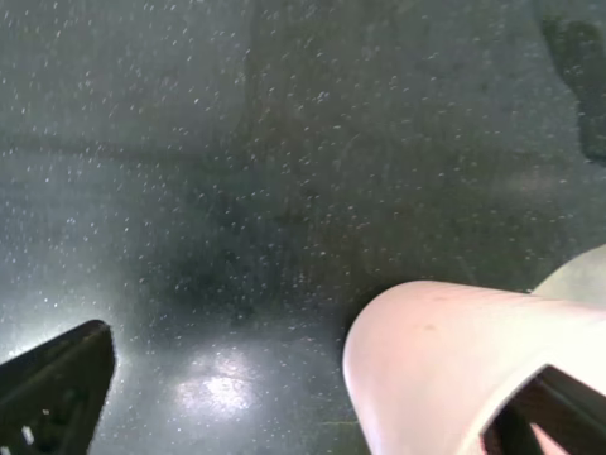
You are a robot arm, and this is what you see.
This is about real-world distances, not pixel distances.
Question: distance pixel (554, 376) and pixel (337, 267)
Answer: About 8.9 cm

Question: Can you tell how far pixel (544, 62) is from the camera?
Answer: About 17.6 cm

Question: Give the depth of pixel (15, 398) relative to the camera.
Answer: About 6.5 cm

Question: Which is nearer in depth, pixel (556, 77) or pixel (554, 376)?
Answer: Pixel (554, 376)

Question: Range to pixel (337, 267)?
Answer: About 15.6 cm

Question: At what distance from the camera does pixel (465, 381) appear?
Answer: About 8.5 cm

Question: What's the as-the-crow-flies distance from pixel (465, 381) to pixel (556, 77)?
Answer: About 15.0 cm

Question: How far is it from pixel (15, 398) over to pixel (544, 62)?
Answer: About 20.9 cm

